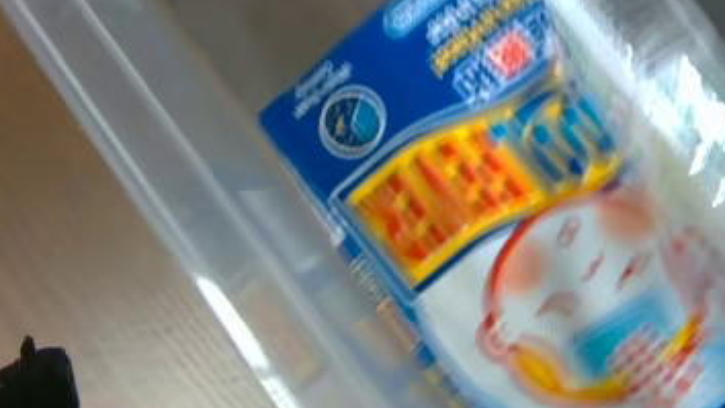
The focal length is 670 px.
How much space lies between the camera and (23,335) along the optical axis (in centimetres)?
26.8

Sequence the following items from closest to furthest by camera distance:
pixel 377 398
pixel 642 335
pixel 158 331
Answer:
1. pixel 642 335
2. pixel 377 398
3. pixel 158 331

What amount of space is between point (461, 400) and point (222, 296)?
0.10 m

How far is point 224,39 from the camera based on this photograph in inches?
10.01

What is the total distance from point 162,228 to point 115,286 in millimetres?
29

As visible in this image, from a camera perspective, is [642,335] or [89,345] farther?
[89,345]

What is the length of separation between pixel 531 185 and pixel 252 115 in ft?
0.37

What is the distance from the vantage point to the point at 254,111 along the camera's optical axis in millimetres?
249

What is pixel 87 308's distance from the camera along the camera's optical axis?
0.26m

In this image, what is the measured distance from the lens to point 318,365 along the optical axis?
0.24m

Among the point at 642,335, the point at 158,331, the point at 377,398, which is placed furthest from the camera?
the point at 158,331

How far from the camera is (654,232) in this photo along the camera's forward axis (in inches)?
7.05

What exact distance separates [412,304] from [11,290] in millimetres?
170

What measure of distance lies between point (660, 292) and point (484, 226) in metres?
0.05

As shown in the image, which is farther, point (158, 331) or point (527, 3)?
point (158, 331)

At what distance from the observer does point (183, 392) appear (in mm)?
250

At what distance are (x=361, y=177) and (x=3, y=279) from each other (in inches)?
6.39

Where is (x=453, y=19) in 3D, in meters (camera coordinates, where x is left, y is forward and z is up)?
(-0.028, 0.196, 0.056)

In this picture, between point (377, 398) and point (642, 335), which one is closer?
point (642, 335)

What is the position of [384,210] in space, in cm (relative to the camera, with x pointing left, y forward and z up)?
(-0.7, 19.8, -0.2)

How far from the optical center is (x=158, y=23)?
26.2 cm

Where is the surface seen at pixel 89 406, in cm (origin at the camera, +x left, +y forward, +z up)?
(10.1, 25.9, -7.5)

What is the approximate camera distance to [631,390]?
18.0cm
